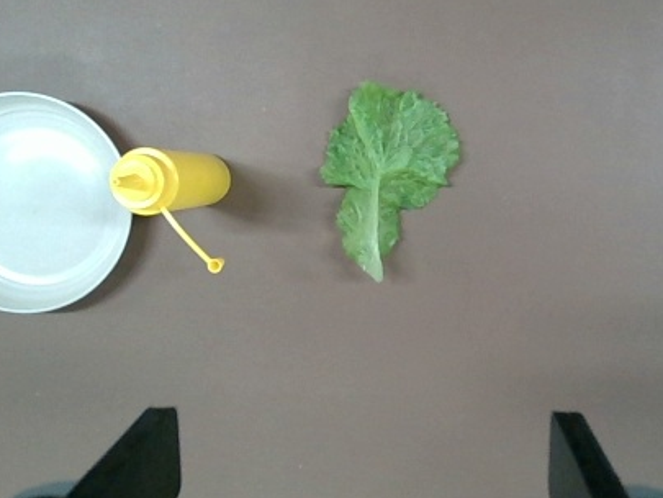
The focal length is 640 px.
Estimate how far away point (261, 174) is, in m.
0.585
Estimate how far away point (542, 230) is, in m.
0.589
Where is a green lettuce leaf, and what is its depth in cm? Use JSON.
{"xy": [387, 167], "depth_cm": 56.3}
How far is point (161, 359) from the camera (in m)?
0.595
